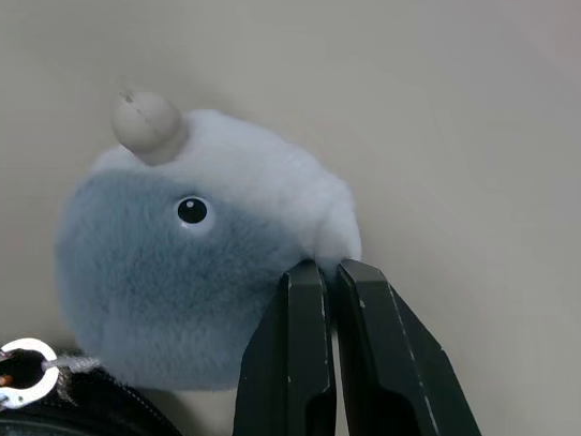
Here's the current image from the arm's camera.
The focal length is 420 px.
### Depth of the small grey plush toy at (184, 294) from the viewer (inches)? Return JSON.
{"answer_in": 3.8}

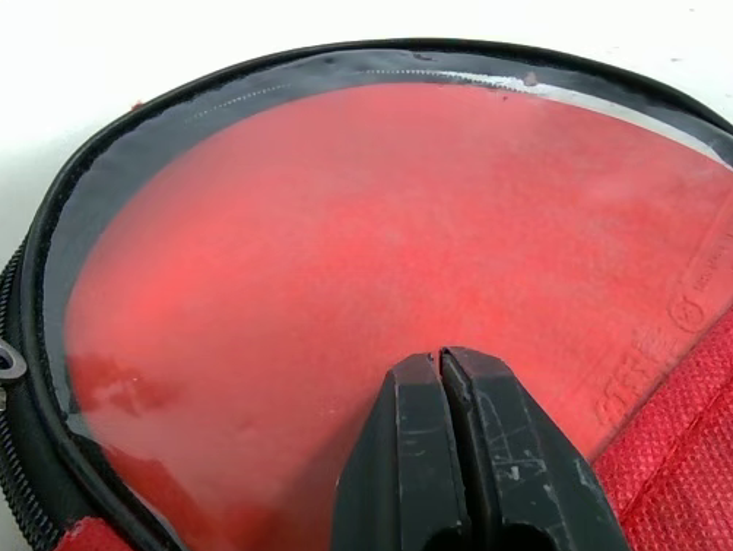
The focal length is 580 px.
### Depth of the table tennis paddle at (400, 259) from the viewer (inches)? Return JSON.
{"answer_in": 5.0}

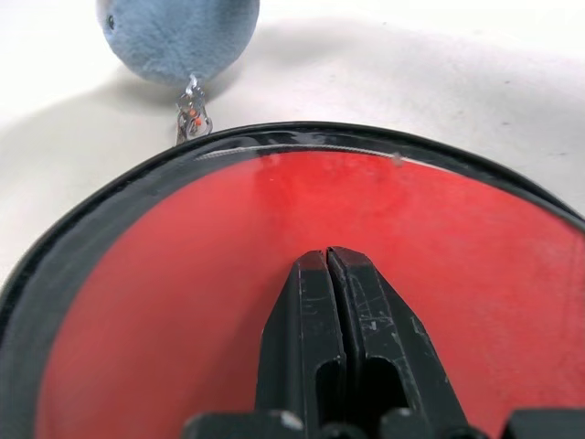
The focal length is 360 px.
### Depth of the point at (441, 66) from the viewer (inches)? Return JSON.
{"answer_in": 8.8}

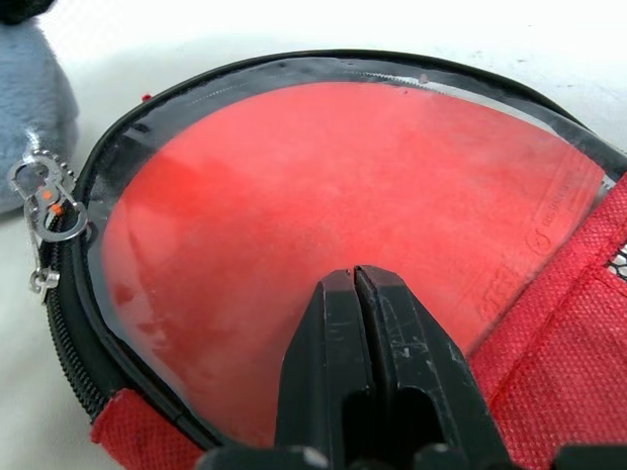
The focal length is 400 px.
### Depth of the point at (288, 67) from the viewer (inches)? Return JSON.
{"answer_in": 7.1}

